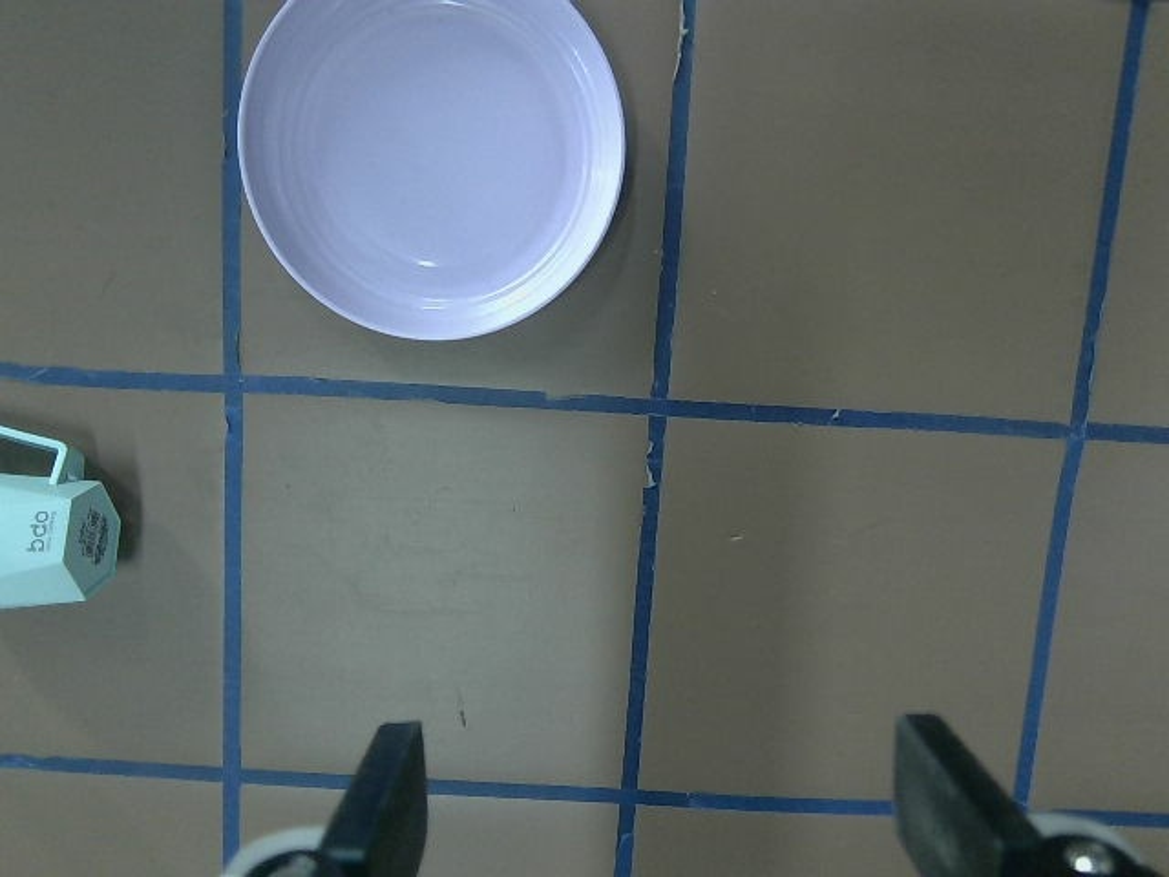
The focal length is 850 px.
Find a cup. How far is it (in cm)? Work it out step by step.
Position in the image: (41, 539)
Endpoints: (60, 441), (60, 602)
Size in the image = 602 - 441 = 161 px
Physical size: about 8.8 cm
Distance = focal length * physical size / size in the image = 850 * 8.8 / 161 = 46.5 cm
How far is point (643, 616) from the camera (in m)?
0.501
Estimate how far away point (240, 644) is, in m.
0.503
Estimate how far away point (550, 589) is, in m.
0.499
